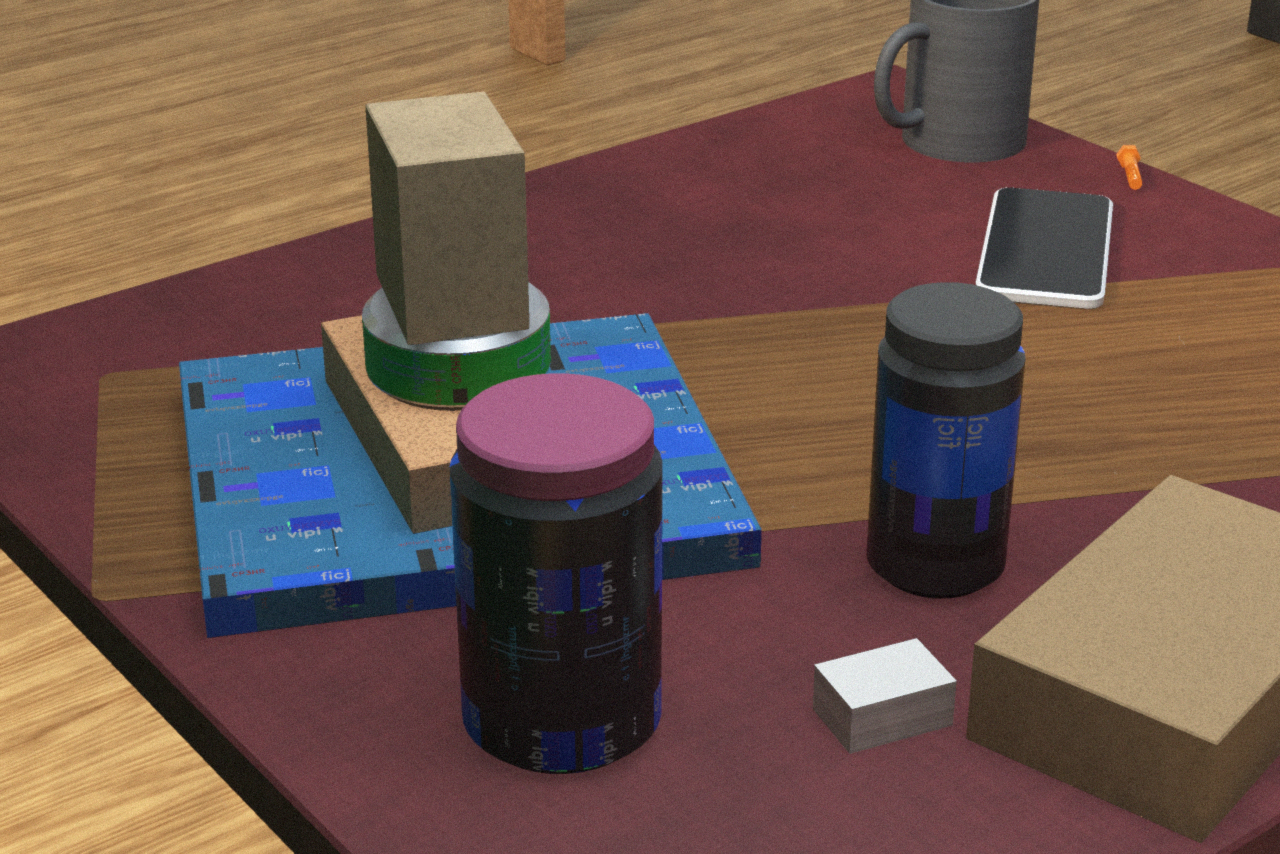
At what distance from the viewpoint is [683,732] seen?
86.3cm

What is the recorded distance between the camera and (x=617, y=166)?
1365 mm

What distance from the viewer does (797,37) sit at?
3485mm

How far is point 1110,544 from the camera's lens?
896mm

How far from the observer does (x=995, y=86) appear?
4.418 ft

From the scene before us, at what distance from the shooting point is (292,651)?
911 millimetres

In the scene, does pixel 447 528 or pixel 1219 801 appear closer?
pixel 1219 801

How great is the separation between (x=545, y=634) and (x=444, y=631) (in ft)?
0.432

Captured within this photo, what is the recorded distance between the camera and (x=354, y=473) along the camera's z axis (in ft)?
3.268

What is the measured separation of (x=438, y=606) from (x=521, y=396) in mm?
155

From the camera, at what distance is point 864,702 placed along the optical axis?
0.844m

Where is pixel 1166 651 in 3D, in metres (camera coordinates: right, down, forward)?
(0.199, 0.085, 0.830)

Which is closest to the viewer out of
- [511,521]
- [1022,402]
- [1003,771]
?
[511,521]

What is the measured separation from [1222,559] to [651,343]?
334mm

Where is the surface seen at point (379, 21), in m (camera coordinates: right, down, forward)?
(-0.422, -0.657, 3.554)

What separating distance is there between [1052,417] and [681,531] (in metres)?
0.233

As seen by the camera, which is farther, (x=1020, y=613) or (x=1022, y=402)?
(x=1022, y=402)
